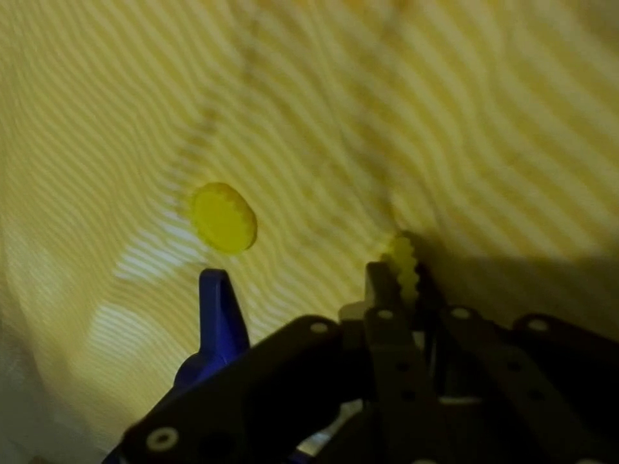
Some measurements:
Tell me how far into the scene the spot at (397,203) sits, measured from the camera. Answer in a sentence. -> From the viewpoint of this photo, the spot at (397,203) is 15.4 centimeters away.
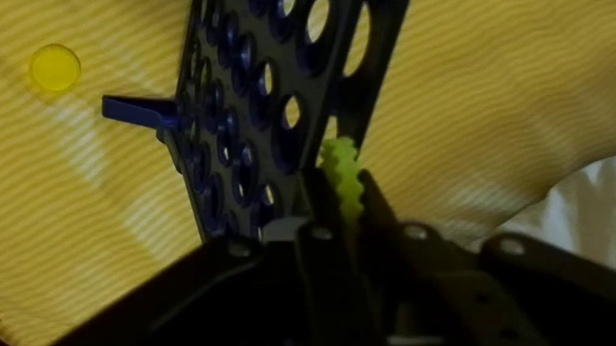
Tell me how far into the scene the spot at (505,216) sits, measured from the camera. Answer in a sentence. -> From the viewpoint of this photo, the spot at (505,216) is 54.2 centimeters away.
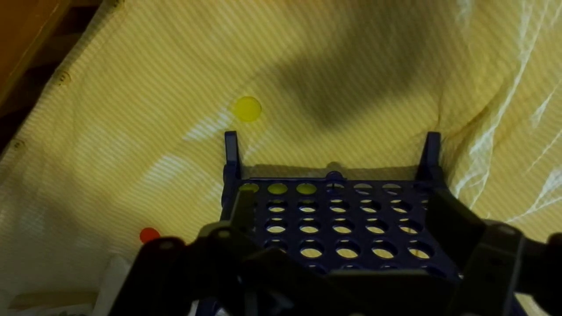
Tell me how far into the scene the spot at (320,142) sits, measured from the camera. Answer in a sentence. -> From the viewpoint of this photo, the spot at (320,142) is 41.8 centimeters away.
